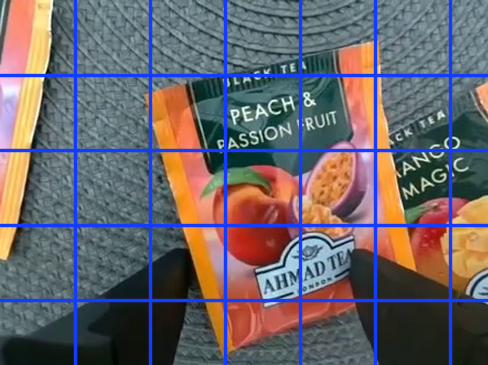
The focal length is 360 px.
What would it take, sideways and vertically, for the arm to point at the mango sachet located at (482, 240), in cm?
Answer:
Right: 5.8 centimeters; up: 1.2 centimeters
